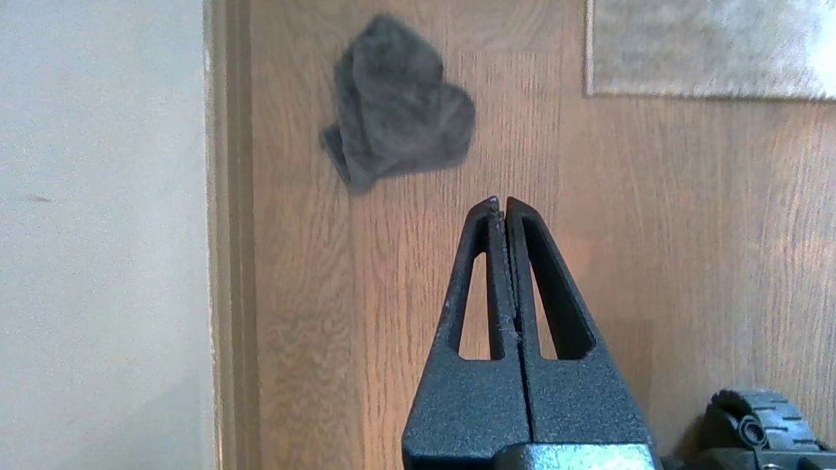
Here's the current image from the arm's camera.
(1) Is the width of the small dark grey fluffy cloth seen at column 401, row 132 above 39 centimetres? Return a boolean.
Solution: false
